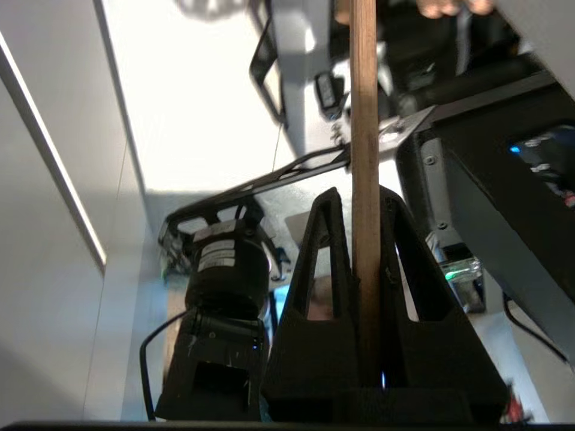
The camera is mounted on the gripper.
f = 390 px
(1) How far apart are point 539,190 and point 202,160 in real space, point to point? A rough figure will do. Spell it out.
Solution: Ninety-six centimetres.
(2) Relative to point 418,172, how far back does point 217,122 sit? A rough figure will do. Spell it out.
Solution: Sixty-three centimetres.
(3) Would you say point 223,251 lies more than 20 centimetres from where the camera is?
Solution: Yes.
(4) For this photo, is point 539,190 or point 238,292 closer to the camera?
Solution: Point 539,190.
